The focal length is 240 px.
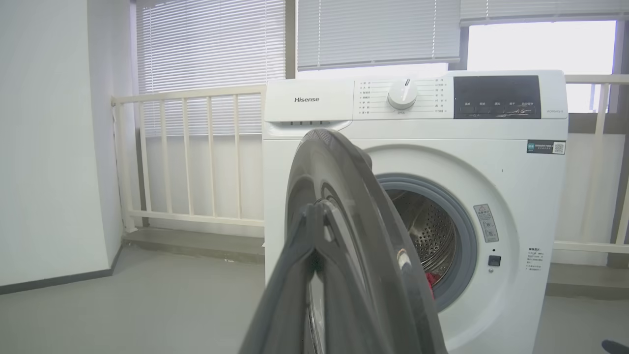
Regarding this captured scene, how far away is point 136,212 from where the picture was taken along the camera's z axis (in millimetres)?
1610

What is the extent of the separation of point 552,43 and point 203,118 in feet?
5.995

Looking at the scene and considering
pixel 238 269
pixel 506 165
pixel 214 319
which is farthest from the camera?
pixel 238 269

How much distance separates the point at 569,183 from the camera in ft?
3.709

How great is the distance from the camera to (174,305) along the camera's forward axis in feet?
3.520

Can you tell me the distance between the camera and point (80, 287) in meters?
1.214

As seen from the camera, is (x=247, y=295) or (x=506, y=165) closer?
(x=506, y=165)

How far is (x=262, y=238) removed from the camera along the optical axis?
1.581 m

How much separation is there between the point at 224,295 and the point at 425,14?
65.51 inches

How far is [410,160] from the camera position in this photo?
480 mm

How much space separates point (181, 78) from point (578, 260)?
248.7 centimetres

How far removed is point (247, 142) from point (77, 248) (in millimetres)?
1097

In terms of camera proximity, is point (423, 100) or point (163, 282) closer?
point (423, 100)

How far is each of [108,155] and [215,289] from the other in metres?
1.051

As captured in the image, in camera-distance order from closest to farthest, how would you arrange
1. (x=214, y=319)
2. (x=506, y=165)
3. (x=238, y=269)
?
(x=506, y=165), (x=214, y=319), (x=238, y=269)

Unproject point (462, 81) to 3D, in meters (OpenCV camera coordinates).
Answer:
(0.283, -0.171, 0.448)

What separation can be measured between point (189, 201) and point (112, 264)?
23.36 inches

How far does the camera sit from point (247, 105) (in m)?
1.293

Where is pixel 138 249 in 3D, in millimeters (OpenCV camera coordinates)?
(-1242, 550, 1664)

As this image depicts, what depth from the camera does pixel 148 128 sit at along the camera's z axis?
4.972 ft

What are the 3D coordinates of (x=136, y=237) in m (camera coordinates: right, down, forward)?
(-1.237, 0.458, 1.636)

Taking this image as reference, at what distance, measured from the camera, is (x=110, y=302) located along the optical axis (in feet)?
3.553

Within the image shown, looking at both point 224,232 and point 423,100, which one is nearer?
point 423,100
